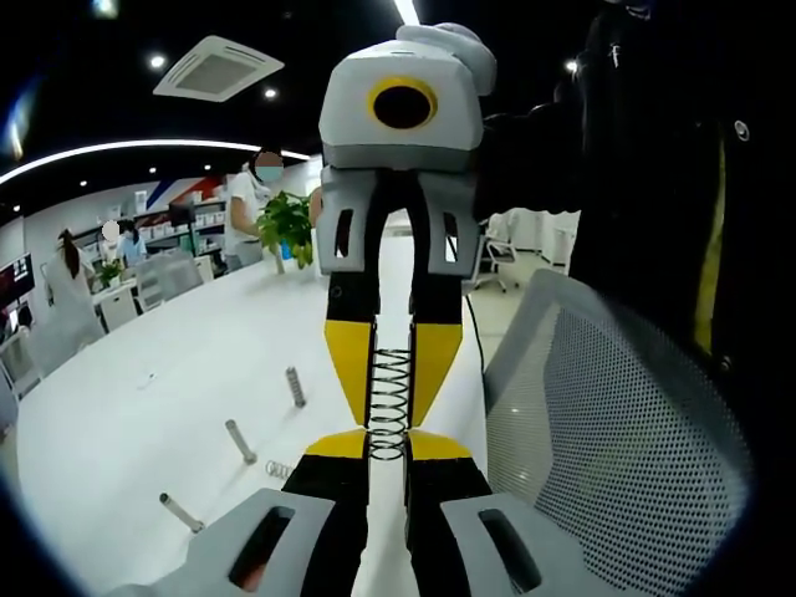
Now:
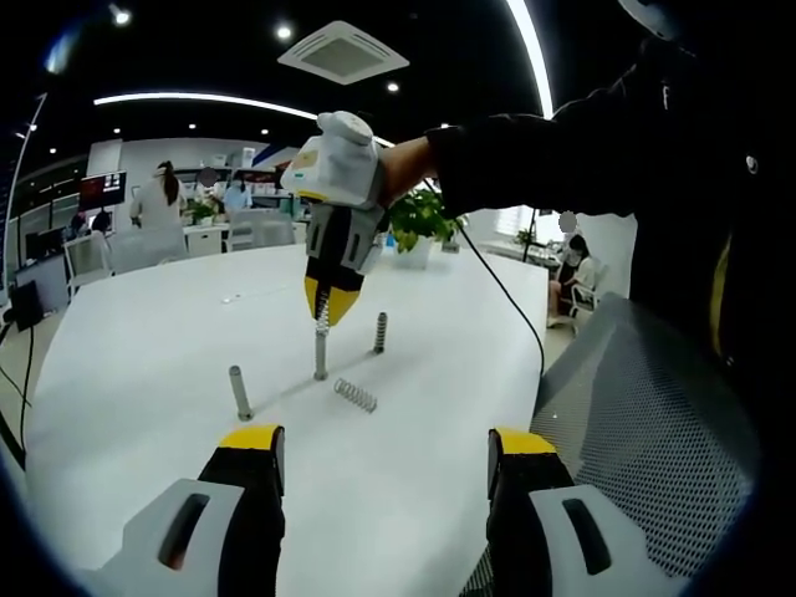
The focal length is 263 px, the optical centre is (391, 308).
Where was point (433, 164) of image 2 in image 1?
moved
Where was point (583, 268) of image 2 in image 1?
[493, 224]
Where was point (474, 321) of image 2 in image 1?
[394, 328]
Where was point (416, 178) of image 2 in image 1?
moved
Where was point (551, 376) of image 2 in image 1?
[495, 369]
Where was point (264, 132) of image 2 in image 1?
[152, 170]
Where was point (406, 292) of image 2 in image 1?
[315, 315]
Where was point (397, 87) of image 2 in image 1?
[275, 92]
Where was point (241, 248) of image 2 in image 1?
[154, 301]
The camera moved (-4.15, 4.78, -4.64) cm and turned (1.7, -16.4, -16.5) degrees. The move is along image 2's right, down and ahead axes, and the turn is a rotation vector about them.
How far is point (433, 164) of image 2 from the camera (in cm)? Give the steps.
In image 1: it moved, so can't triangulate
Depth by eye ≈ 25.0 cm
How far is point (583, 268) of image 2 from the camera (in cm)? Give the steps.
In image 1: (493, 224)
Lens distortion: too large to triangulate
Depth by eye ≈ 257.2 cm
